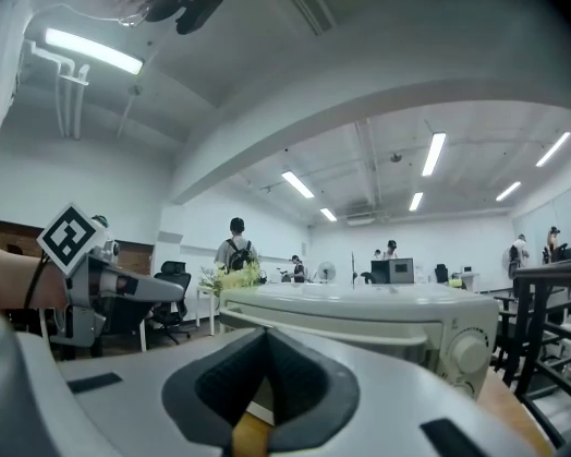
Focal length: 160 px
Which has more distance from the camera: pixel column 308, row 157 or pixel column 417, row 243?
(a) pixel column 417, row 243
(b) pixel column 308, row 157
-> a
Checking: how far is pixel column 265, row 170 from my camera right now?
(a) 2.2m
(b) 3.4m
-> b
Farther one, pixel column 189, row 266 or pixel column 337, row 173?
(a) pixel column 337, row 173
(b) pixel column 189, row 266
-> a
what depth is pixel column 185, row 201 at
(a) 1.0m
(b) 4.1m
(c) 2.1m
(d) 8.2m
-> c
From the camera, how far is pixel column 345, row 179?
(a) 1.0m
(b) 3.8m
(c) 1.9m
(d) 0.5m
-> b
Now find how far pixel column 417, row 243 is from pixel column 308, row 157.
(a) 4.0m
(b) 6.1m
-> a
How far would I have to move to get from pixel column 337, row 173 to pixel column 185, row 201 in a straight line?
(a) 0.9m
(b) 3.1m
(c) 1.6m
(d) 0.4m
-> b
